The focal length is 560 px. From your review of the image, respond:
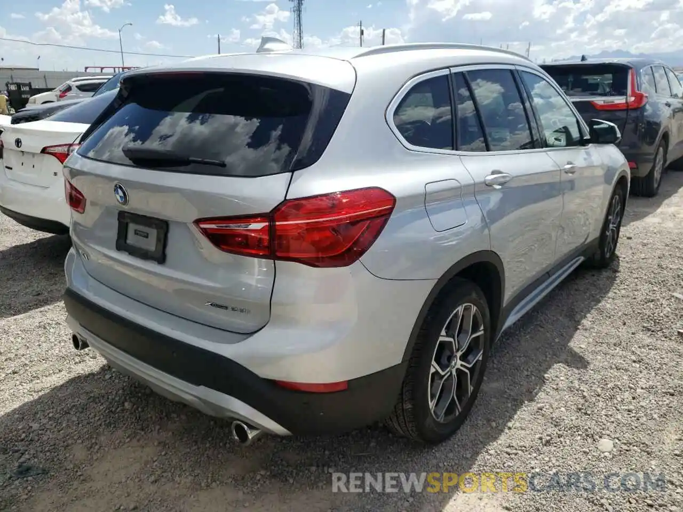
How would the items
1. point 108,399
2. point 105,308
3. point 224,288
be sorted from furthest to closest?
point 108,399
point 105,308
point 224,288

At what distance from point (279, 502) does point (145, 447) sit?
0.78 metres

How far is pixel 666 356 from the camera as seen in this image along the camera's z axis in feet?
11.7

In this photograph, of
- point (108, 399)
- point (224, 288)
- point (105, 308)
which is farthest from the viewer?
point (108, 399)

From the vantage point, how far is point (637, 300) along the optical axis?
4422 millimetres

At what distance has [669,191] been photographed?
843cm

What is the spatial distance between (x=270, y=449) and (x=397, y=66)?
73.8 inches

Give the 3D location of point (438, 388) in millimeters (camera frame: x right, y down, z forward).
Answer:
(450, 616, 2592)

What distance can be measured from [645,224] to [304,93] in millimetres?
5790

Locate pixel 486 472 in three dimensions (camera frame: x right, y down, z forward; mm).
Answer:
(665, 993, 2561)

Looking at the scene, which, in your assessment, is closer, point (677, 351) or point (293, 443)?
point (293, 443)

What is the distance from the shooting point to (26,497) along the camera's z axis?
2412 mm

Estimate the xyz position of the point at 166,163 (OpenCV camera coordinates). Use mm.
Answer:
(-681, -360, 2168)

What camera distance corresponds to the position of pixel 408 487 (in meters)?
2.46

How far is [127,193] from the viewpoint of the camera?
2268mm

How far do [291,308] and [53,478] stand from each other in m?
1.51

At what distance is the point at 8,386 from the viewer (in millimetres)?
3256

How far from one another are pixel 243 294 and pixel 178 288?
0.33 meters

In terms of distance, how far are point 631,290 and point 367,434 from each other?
9.77 feet

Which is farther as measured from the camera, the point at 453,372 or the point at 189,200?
the point at 453,372

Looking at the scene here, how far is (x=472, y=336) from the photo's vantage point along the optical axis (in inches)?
110

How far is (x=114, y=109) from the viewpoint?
8.93 feet

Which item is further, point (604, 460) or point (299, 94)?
point (604, 460)
